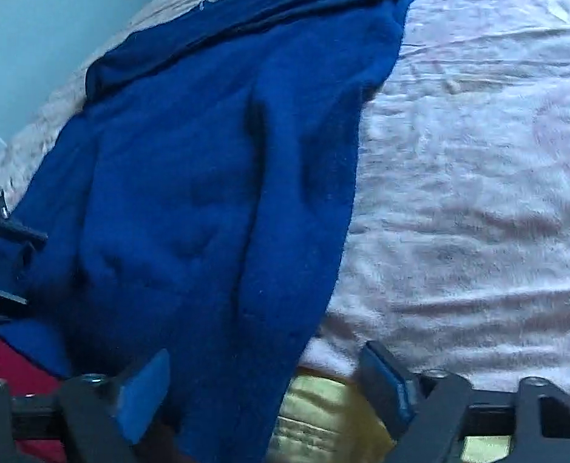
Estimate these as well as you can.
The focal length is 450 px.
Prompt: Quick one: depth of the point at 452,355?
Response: 5.3 in.

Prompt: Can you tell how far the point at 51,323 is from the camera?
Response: 10.1 in.

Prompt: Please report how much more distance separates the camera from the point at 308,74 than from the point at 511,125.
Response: 4.3 in.

